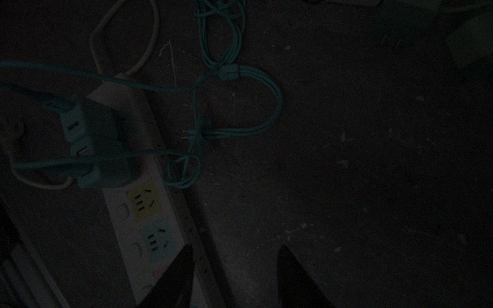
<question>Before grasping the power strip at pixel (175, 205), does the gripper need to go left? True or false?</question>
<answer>true</answer>
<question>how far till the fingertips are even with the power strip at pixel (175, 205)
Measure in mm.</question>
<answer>79mm</answer>
